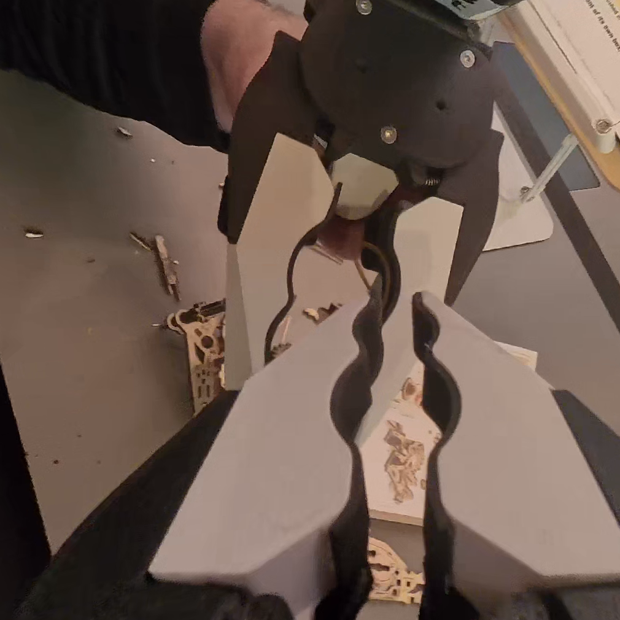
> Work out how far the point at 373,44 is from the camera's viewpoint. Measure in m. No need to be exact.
0.17 m.
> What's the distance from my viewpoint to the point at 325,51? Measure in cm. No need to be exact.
17 cm.
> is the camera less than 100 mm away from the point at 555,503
Yes.
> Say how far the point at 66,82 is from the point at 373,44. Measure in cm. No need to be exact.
25 cm.
